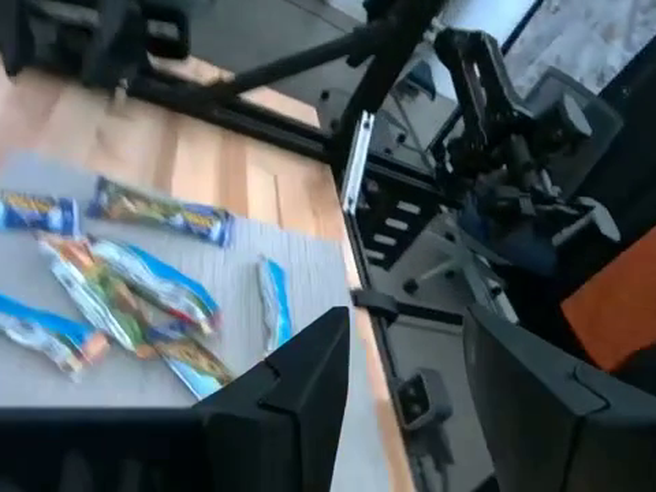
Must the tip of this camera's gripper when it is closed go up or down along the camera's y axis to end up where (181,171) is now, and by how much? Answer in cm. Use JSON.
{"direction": "up", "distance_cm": 10.9}

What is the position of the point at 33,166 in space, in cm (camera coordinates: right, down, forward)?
(-28.4, -7.7, 45.5)

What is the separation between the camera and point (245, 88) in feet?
2.063

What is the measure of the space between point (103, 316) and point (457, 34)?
746mm

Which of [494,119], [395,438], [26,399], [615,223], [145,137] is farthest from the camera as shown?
[615,223]

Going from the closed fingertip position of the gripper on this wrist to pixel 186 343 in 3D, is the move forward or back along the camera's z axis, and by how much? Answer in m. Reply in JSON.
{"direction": "forward", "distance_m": 0.268}

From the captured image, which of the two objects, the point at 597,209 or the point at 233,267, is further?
the point at 597,209

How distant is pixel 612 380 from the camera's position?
2.49 inches

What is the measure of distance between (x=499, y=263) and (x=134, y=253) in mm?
1861

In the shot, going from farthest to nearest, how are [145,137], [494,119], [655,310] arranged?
[655,310] → [494,119] → [145,137]

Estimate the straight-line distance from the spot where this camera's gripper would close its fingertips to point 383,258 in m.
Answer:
0.774

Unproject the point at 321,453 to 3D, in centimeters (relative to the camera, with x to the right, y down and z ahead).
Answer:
(-0.1, 3.5, 7.6)

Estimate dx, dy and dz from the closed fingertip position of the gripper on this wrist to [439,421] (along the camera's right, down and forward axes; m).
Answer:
(0.086, 0.147, 0.303)

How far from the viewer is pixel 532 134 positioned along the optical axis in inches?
26.80

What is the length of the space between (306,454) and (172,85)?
0.654 metres

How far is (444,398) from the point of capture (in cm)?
42.0

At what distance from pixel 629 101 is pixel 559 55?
53.1 centimetres

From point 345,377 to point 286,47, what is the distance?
3.395 m

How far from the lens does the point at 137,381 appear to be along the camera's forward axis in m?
0.356

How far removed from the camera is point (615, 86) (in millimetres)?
1687

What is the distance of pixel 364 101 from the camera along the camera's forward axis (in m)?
0.649

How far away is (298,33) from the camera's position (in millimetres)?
3461

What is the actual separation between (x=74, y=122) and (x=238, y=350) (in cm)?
33.1

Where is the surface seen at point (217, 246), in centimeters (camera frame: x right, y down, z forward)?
(-11.7, 0.1, 48.9)

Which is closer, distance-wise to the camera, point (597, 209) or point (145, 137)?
point (145, 137)

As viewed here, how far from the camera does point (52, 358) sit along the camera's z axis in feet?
1.116

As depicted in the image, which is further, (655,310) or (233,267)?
(655,310)
